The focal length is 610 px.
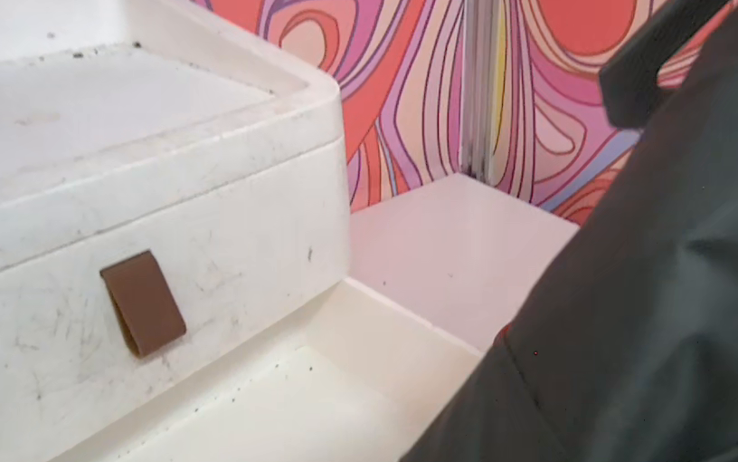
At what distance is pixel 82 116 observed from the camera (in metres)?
0.33

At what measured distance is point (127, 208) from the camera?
0.842 ft

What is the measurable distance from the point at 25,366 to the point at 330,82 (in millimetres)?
185

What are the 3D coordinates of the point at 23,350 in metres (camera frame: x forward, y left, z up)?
(0.239, 0.114, -0.041)

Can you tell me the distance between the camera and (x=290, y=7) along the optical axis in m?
0.72

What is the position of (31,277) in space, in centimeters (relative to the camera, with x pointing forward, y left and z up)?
(23.7, 10.9, -1.7)

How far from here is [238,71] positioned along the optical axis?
0.38m

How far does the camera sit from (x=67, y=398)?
25.4 centimetres

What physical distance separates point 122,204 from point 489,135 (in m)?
0.74

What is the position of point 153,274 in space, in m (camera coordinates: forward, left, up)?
(0.266, 0.081, -0.019)

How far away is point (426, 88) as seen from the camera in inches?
33.89

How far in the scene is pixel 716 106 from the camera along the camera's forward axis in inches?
2.95

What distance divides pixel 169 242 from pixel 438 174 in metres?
0.68

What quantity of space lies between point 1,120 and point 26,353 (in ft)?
0.42

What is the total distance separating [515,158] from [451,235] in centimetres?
22.5

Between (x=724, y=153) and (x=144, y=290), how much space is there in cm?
23.5

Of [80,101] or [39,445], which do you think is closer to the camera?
[39,445]

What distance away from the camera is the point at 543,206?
34.63 inches

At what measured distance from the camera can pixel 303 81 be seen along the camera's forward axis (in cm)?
34.9
